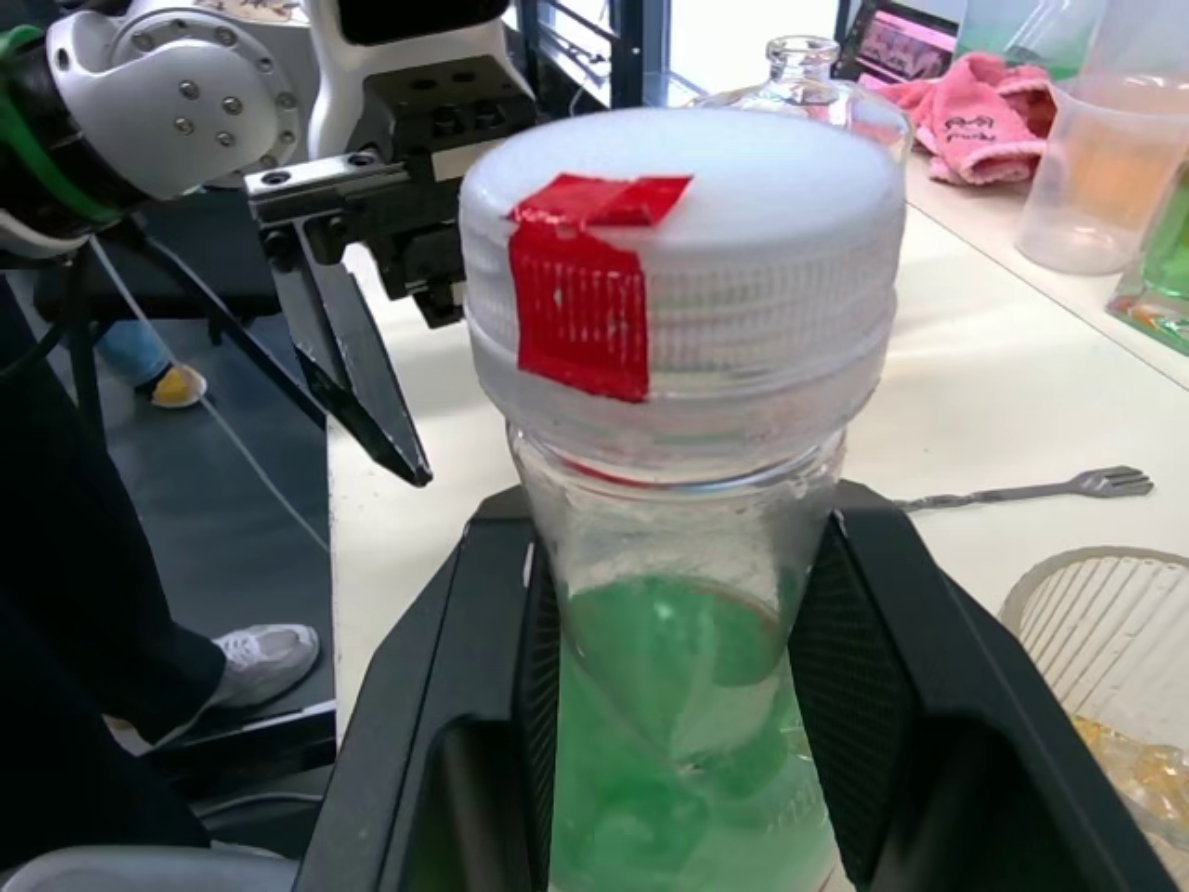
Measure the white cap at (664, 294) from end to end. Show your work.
True size ~ 3.7 cm
Edge pixels: (467, 294), (892, 294)
Size in pixels = 892 - 467 = 425 px
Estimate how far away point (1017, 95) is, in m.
0.542
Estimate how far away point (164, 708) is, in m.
0.875
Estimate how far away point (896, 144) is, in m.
0.303
